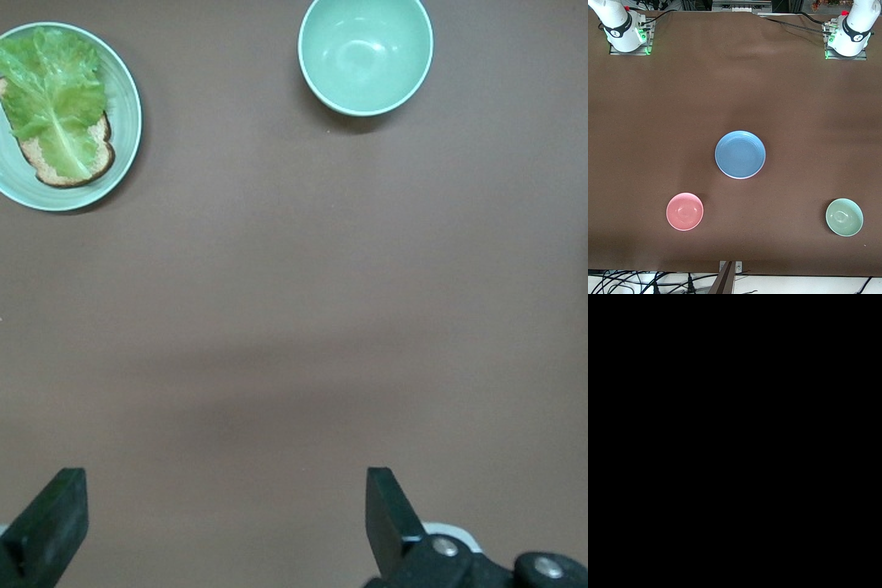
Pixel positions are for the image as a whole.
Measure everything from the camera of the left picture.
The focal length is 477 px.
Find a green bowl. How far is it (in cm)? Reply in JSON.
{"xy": [365, 54], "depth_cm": 51.3}
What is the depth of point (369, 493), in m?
0.14
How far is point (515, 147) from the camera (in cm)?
53.0
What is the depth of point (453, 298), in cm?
55.3
